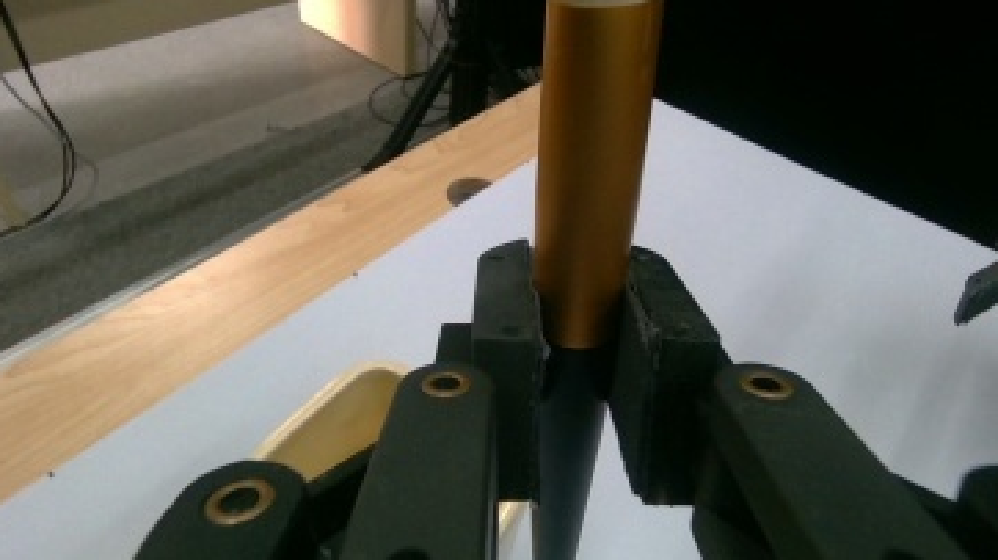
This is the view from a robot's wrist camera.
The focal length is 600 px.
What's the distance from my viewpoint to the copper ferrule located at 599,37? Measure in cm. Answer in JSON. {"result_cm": 7.4}
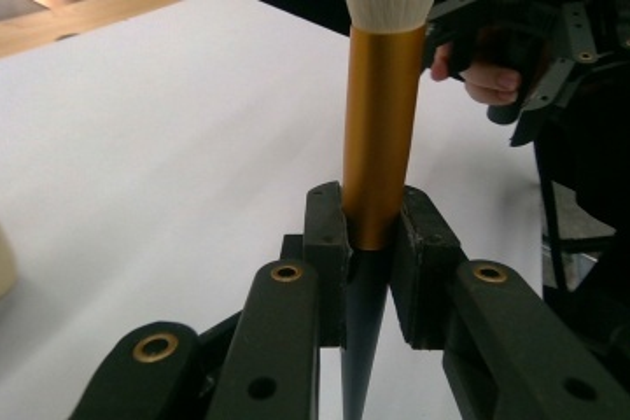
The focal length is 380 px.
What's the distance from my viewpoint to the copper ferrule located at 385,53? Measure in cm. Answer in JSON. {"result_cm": 7.4}
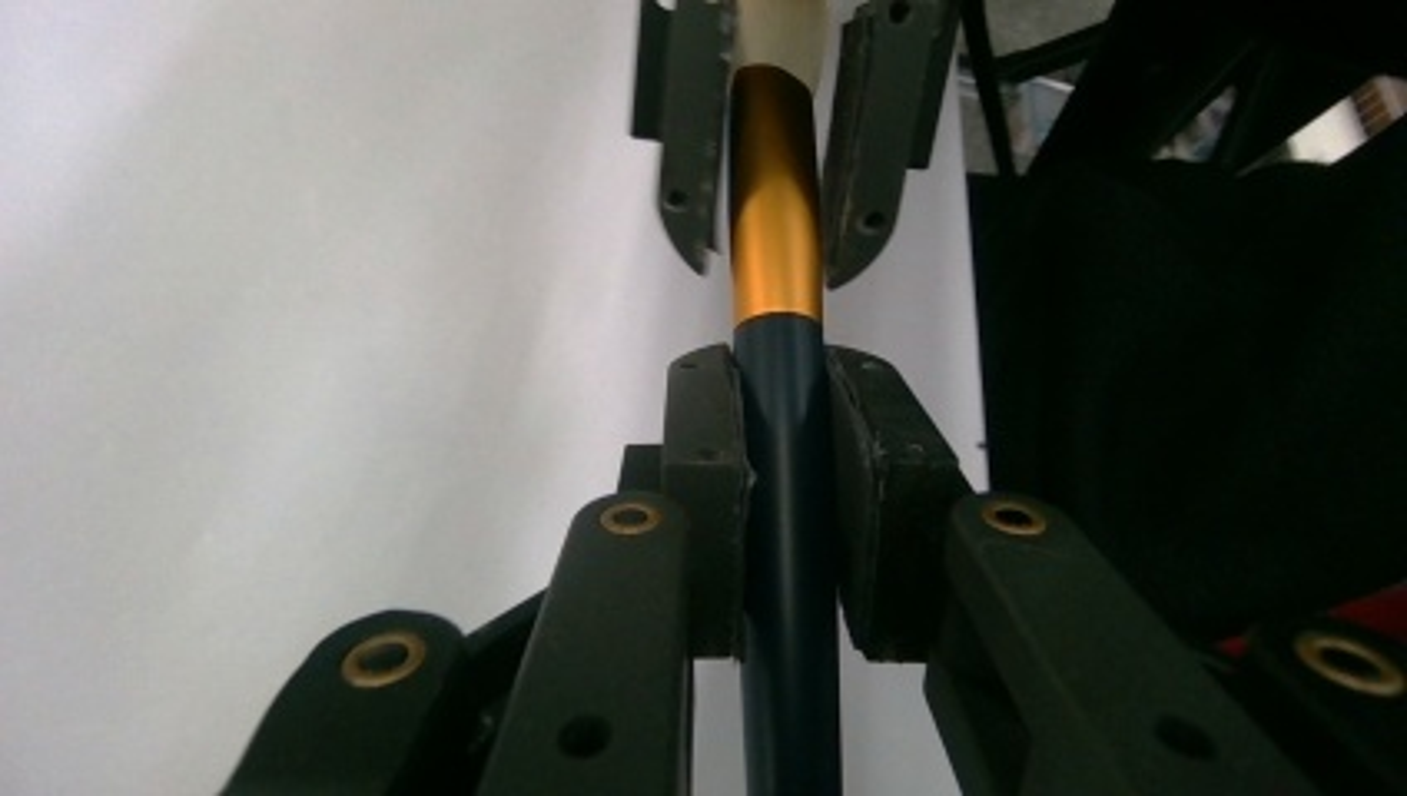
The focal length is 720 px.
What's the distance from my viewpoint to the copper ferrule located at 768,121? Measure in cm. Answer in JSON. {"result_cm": 10.1}
